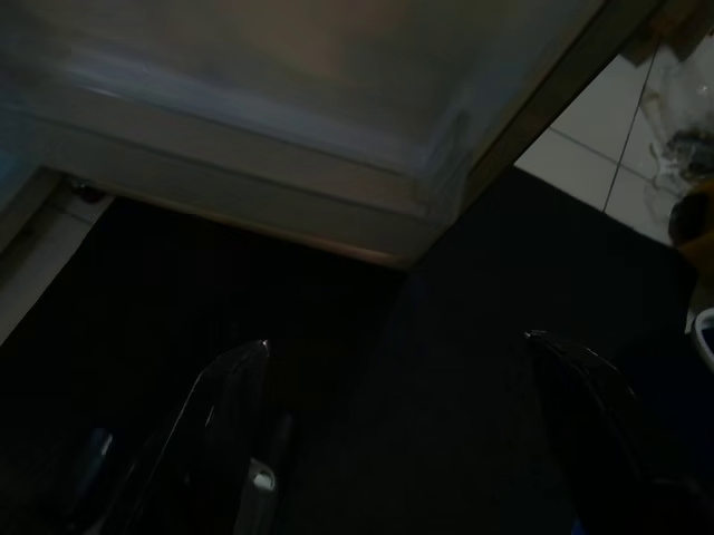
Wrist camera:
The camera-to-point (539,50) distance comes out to 18.9cm.
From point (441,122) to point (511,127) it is 6.2cm.
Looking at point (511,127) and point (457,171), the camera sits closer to point (511,127).
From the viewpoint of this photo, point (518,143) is 22.8cm away.
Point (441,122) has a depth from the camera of 27.3cm.
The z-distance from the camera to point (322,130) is 29.2cm.
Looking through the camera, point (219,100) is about 28.6cm away.
